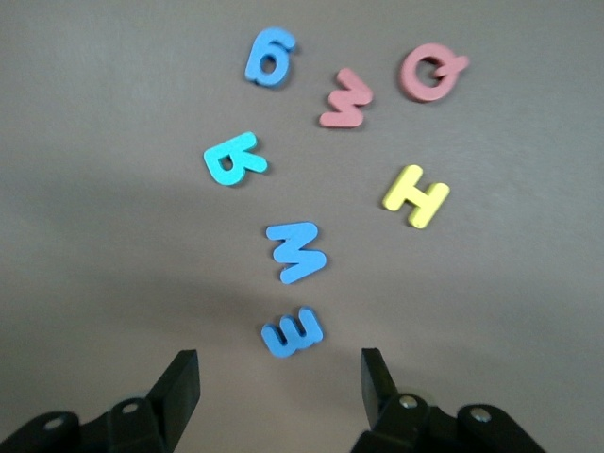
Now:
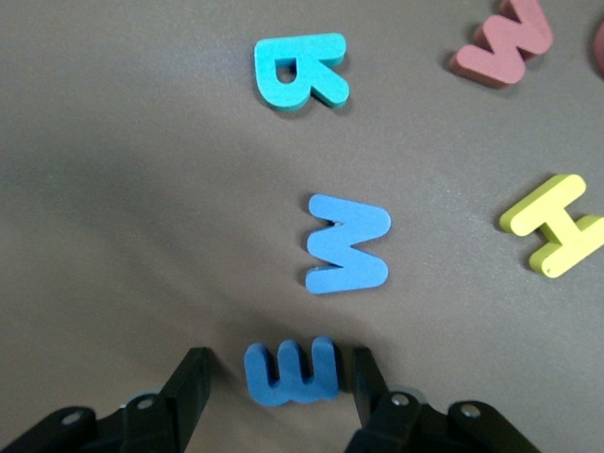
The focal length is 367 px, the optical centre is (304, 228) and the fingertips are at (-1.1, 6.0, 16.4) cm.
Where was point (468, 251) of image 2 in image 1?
[370, 227]
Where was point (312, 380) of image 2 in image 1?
[306, 334]
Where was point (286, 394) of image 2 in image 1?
[293, 347]
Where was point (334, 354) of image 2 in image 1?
[313, 314]
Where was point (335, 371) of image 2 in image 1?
[317, 324]
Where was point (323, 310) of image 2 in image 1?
[297, 290]
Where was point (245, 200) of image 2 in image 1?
[229, 243]
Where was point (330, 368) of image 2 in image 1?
[314, 323]
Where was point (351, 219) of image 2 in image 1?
[294, 234]
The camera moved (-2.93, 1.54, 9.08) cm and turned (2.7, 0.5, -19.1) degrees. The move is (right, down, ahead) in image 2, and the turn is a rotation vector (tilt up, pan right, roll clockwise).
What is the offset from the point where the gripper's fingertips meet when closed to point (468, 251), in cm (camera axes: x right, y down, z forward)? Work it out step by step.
In image 1: (370, 227)
Lens distortion: small
Without the rotation = (370, 227) rotated by (-2.7, -0.5, 19.1) degrees = (361, 265)
Parallax in x = 361 - 468 = -107 px
Pixels from centre = 361 - 304 = 57 px
Depth = (focal length · move right - pixels from centre · move ahead) / parallax = (367 · (-2.93) - 57 · 9.08) / (-107) = (-1075.31 - 517.56) / (-107) = -1592.87 / (-107) = 14.9 cm
Right of the camera = (x - centre x) · depth / focal length = (468 - 304) · 14.9 / 367 = 6.7 cm
Down from the camera = (y - centre y) · depth / focal length = (251 - 228) · 14.9 / 367 = 0.9 cm
Offset = (right, down, depth) - fingertips = (6.7, 0.9, 14.9) - (-1.1, 6.0, 16.4) = (7.8, -5.1, -1.5) cm
Between the fingers? no
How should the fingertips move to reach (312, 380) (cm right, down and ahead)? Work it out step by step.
In image 1: (306, 334)
Lens distortion: small
Without the rotation = (306, 334) rotated by (-2.7, -0.5, 19.1) degrees = (265, 347)
Parallax in x = 265 - 312 = -47 px
Pixels from centre = 265 - 304 = -39 px
Depth = (focal length · move right - pixels from centre · move ahead) / parallax = (367 · (-2.93) - (-39) · 9.08) / (-47) = (-1075.31 - (-354.12)) / (-47) = -721.19 / (-47) = 15.3 cm
Right of the camera = (x - centre x) · depth / focal length = (312 - 304) · 15.3 / 367 = 0.3 cm
Down from the camera = (y - centre y) · depth / focal length = (380 - 228) · 15.3 / 367 = 6.3 cm
Offset = (right, down, depth) - fingertips = (0.3, 6.3, 15.3) - (-1.1, 6.0, 16.4) = (1.4, 0.3, -1.1) cm
Between the fingers? yes
